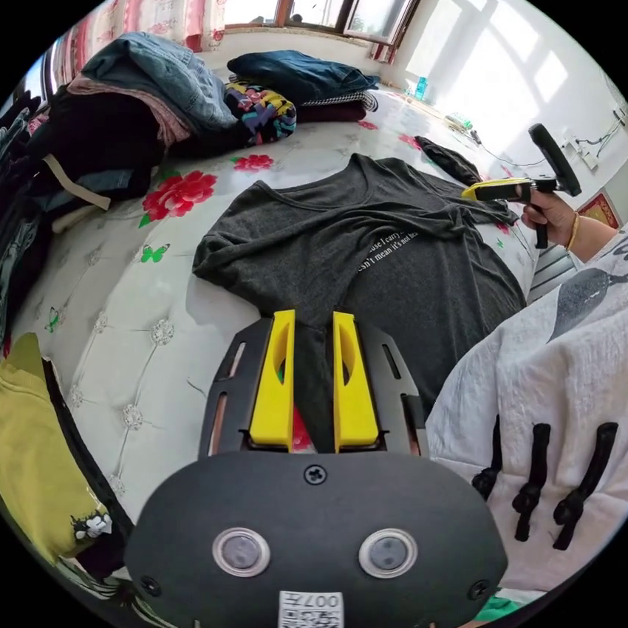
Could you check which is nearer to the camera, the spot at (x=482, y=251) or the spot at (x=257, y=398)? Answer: The spot at (x=257, y=398) is closer to the camera.
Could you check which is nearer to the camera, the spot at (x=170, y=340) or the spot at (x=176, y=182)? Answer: The spot at (x=170, y=340) is closer to the camera.
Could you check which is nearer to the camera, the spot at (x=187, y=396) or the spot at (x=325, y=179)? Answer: The spot at (x=187, y=396) is closer to the camera.
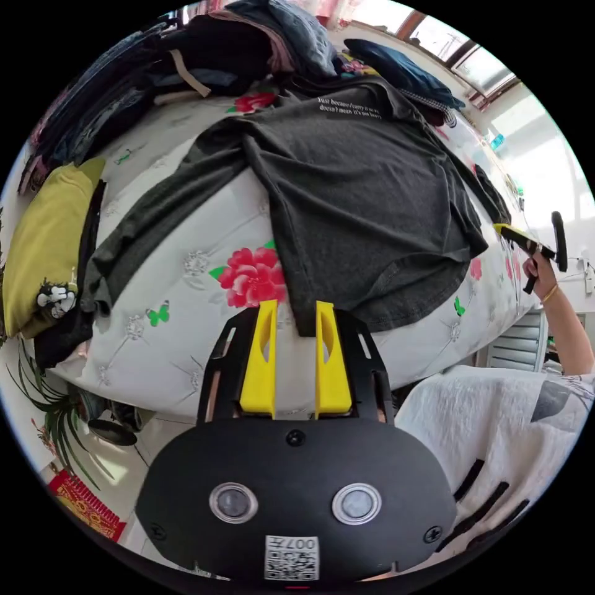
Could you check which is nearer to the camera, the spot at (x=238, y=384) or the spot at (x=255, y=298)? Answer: The spot at (x=238, y=384) is closer to the camera.
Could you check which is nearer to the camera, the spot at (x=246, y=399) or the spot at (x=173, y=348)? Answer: The spot at (x=246, y=399) is closer to the camera.
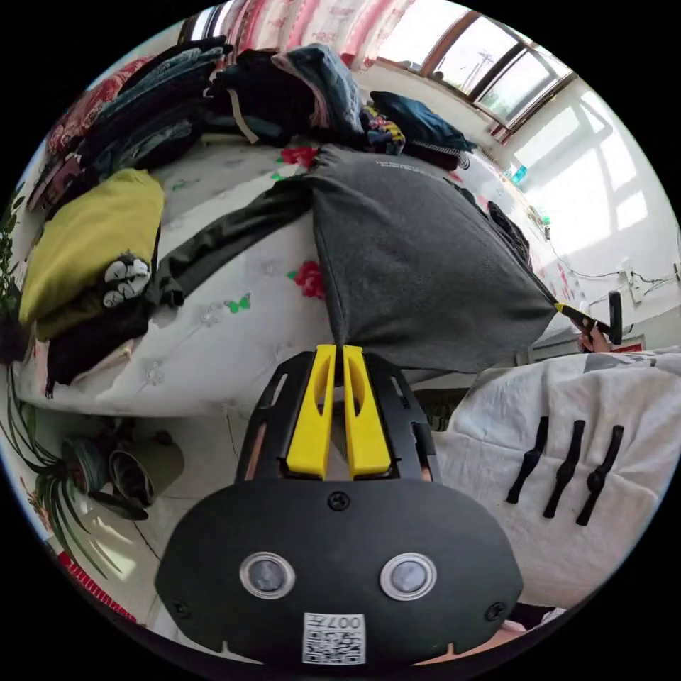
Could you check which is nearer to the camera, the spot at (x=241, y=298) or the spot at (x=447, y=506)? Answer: The spot at (x=447, y=506) is closer to the camera.
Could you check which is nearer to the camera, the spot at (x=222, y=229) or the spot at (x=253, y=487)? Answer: The spot at (x=253, y=487) is closer to the camera.
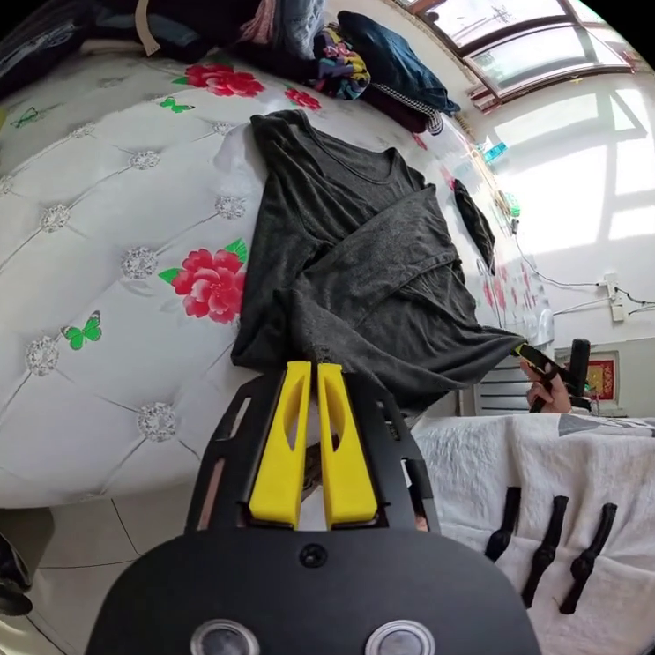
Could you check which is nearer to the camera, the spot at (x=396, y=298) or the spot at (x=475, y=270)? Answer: The spot at (x=396, y=298) is closer to the camera.
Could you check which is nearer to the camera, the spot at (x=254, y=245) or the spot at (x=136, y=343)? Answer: The spot at (x=136, y=343) is closer to the camera.
